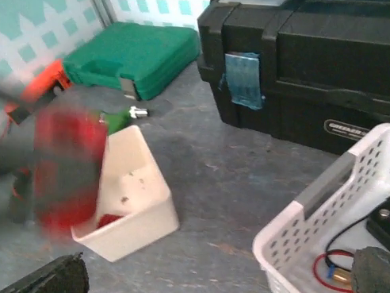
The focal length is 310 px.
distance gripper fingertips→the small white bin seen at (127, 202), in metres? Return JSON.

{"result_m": 0.343}

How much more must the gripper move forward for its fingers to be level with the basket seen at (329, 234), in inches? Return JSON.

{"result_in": 7.6}

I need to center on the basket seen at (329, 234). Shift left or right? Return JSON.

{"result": "right"}

